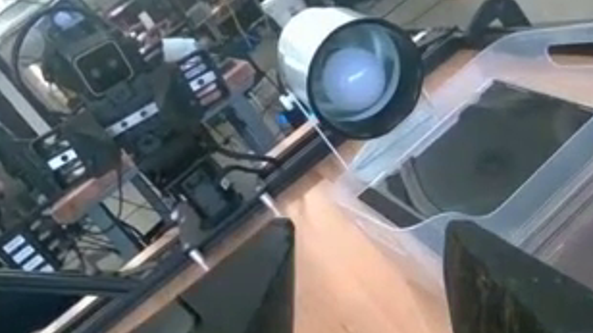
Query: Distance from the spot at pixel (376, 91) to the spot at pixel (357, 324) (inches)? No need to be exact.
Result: 9 in
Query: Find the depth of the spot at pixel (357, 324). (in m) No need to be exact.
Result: 0.44 m
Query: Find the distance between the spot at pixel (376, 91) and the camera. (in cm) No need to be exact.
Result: 56 cm
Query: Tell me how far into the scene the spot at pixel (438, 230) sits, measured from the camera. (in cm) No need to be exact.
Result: 37 cm
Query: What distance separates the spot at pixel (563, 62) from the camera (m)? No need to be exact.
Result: 0.45 m
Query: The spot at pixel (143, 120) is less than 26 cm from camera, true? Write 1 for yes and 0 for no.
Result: 0
